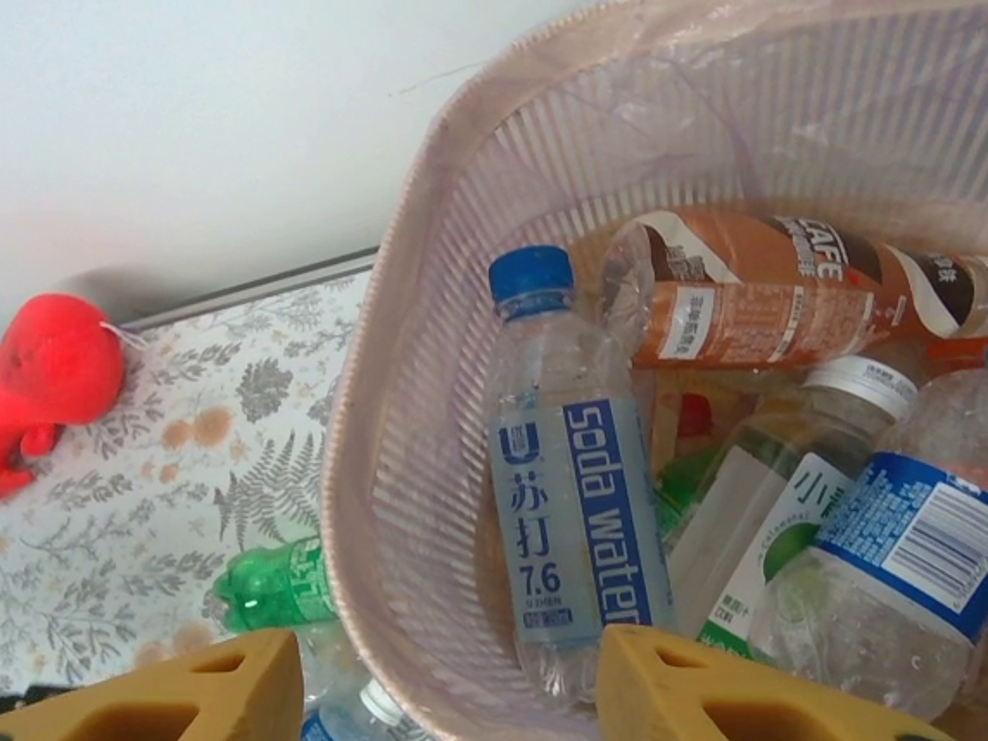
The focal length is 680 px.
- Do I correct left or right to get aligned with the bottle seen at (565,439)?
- right
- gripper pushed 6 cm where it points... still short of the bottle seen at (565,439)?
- yes
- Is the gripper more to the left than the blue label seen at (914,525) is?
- yes
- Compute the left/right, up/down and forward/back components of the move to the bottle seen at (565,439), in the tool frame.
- 3.9 cm right; 3.6 cm down; 13.1 cm forward
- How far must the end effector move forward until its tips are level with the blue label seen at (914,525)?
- 11.0 cm
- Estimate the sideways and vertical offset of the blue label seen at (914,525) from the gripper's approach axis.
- 15.0 cm right; 5.7 cm down
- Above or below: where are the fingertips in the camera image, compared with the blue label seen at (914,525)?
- below
